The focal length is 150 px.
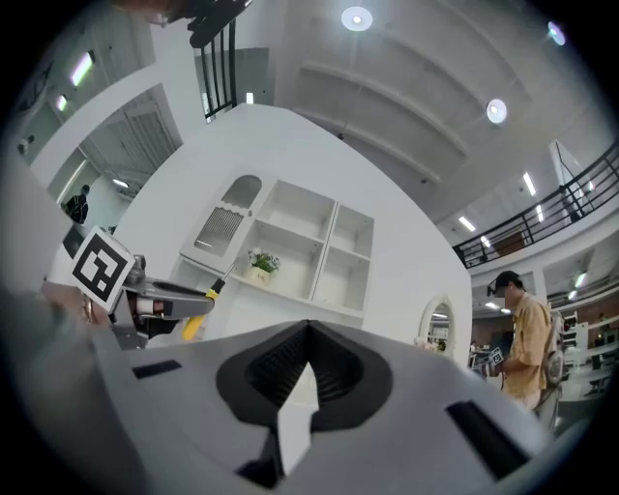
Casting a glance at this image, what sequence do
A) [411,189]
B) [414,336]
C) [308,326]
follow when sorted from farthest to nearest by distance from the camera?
[411,189]
[414,336]
[308,326]

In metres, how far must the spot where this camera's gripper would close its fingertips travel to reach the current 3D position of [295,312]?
0.807

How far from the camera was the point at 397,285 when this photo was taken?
3.404 feet

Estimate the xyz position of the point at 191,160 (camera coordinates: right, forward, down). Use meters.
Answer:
(-1.064, 0.967, -0.795)

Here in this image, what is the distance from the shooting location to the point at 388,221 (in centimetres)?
124.4

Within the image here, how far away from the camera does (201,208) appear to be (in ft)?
2.832

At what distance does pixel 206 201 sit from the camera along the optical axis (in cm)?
88.8

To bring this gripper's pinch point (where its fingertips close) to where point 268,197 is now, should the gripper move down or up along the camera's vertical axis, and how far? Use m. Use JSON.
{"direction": "up", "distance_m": 0.347}

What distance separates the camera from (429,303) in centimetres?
105.9

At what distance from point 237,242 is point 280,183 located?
465mm

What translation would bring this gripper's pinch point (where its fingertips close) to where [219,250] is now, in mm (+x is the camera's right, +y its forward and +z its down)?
(-438, 532, -42)

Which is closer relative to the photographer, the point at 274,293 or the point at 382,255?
the point at 274,293

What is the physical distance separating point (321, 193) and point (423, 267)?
1.166 m

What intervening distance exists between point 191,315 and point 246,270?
1.906 ft

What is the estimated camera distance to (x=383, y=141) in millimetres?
3724

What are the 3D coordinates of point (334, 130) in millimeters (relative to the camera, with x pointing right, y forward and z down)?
(713, 3700, -3631)

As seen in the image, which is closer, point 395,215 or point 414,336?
point 414,336

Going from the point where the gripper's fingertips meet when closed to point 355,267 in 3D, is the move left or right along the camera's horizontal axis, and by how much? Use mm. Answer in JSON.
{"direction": "right", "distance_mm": 302}

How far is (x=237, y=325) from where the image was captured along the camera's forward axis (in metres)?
0.735

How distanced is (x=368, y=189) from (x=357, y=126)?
3997mm

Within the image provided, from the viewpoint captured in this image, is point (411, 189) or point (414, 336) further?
point (411, 189)

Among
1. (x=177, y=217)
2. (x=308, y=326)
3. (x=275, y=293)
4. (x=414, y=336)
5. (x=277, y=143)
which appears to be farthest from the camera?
(x=277, y=143)

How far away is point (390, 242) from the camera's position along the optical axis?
116.5 cm

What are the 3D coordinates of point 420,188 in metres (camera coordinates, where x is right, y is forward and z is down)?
(3.737, 4.078, -2.074)

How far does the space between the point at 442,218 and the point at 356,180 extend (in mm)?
4806

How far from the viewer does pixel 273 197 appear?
2.956 feet

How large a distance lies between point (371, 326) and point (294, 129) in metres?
2.140
